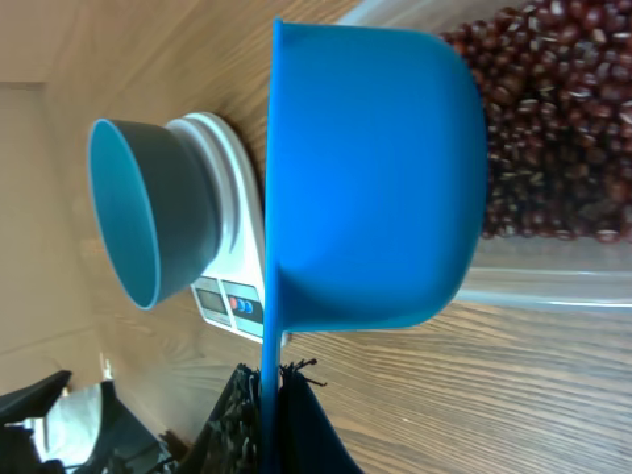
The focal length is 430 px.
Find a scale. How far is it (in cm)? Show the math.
Location: (228, 289)
Endpoints: (205, 112), (239, 335)
Size in the image = sqrt((239 - 205)^2 + (335 - 112)^2) = 226 px
Real size: about 21.6 cm
Distance = focal length * real size / size in the image = 430 * 21.6 / 226 = 41.1 cm
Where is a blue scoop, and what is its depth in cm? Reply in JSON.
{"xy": [378, 169], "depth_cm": 9.4}
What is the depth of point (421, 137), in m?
0.10
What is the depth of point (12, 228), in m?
0.97
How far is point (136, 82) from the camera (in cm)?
54.4
